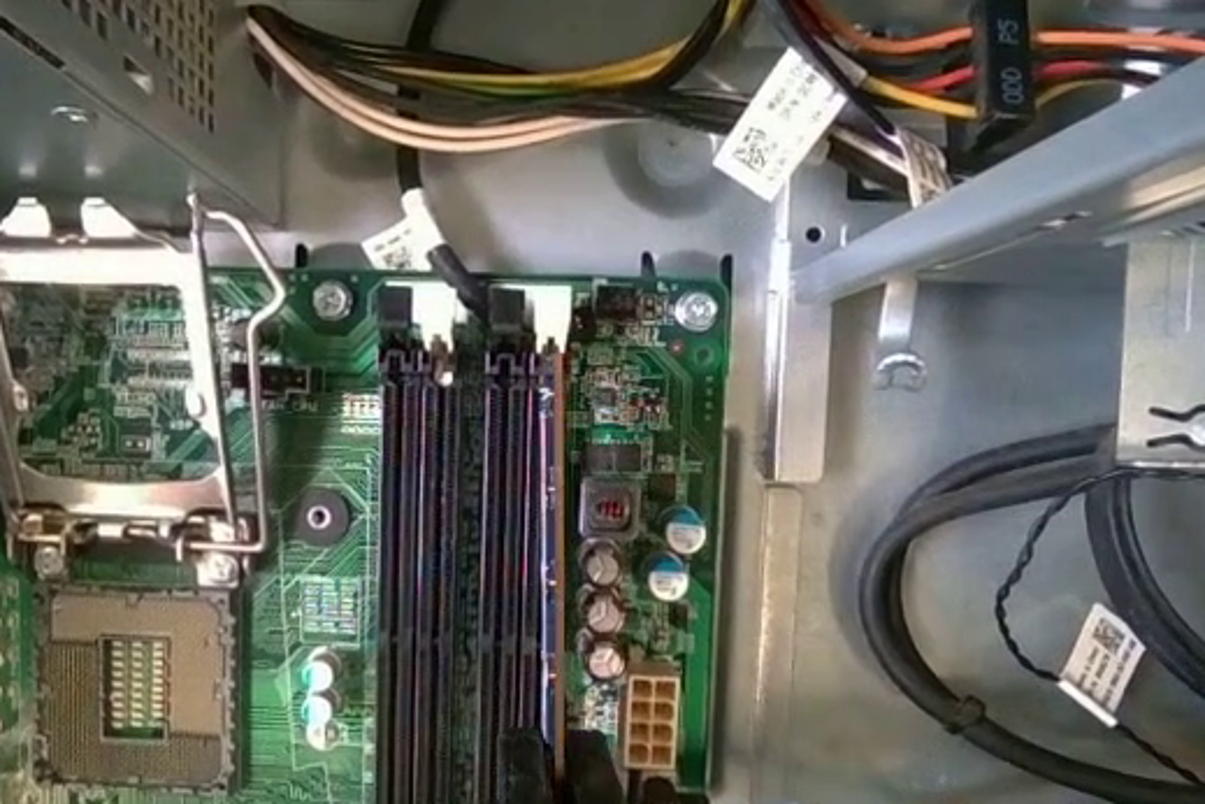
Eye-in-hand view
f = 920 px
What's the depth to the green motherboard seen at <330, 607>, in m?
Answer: Approximately 0.189 m
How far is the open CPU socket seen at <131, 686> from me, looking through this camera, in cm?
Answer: Approximately 19.0 cm
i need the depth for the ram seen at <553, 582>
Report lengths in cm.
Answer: Approximately 17.4 cm
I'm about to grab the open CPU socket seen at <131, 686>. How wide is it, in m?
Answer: Approximately 0.040 m
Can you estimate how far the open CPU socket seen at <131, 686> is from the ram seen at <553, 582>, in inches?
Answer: Approximately 3.6 in
